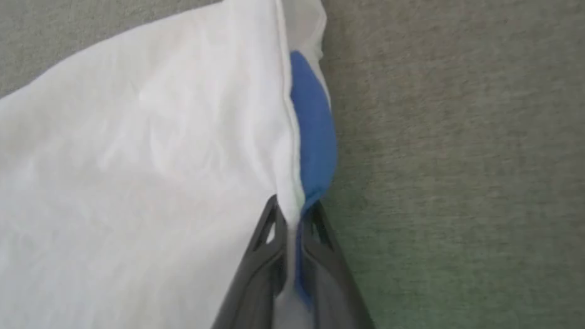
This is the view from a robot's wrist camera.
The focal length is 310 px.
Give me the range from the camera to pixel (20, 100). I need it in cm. Around 15.8 cm.
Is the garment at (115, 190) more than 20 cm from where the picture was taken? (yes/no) No.
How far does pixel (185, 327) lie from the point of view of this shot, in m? It's about 0.110 m away.
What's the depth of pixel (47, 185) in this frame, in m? Roughly 0.151 m from the viewpoint.
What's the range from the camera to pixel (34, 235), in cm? I'd say 14.9 cm.
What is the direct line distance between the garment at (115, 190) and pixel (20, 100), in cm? I get 8.0 cm.
